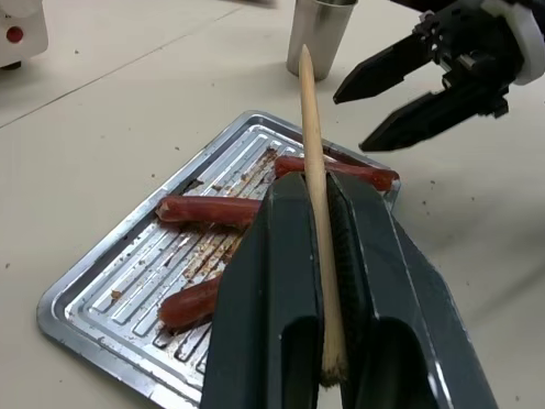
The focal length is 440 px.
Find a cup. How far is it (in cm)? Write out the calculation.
Location: (320, 23)
Edges: (292, 24), (342, 37)
Size in pixels = √((342 − 292)² + (37 − 24)²) = 52 px
Actual size ≈ 5.2 cm
Depth = focal length × actual size / size in pixels = 440 × 5.2 / 52 = 44.0 cm
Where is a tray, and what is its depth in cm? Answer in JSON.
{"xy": [100, 311], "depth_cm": 22.2}
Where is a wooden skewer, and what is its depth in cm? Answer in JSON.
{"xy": [334, 362], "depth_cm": 6.5}
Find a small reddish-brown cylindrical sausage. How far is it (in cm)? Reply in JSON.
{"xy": [176, 208], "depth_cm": 26.2}
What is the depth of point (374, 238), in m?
0.070
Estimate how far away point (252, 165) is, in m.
0.332
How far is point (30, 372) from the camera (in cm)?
19.8
